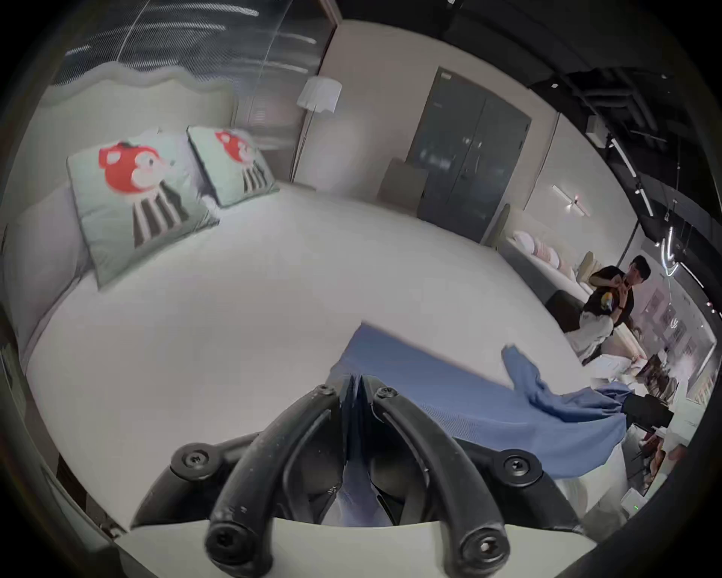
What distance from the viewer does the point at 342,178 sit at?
2463 mm

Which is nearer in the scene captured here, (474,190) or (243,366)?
(243,366)

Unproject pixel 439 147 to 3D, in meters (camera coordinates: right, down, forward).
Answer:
(0.960, -1.757, 2.167)

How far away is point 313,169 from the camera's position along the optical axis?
239.7cm

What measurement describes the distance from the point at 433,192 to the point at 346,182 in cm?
112.6

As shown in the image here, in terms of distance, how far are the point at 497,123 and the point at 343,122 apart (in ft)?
6.534

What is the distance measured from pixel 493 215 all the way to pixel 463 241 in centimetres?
201.3

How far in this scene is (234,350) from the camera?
0.273m

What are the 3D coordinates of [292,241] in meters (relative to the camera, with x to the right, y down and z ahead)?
(-0.197, -0.136, 0.583)

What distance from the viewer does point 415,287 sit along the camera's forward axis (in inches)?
22.23

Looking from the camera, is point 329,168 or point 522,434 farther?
point 329,168

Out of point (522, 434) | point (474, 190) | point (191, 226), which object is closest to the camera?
point (522, 434)

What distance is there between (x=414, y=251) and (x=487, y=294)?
1.025 feet

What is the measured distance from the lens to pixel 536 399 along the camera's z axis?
0.327 metres

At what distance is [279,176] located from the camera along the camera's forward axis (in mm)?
2057

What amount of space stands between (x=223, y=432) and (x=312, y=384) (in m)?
0.138

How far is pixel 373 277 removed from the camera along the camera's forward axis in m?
0.545

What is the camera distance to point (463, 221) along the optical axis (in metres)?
2.690

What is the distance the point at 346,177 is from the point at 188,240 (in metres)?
2.394

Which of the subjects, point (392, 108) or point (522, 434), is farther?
point (392, 108)

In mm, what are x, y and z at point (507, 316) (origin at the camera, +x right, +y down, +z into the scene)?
(481, 92, 598)

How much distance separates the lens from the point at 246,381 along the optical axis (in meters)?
0.244

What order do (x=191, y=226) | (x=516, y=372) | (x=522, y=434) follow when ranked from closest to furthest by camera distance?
1. (x=522, y=434)
2. (x=516, y=372)
3. (x=191, y=226)
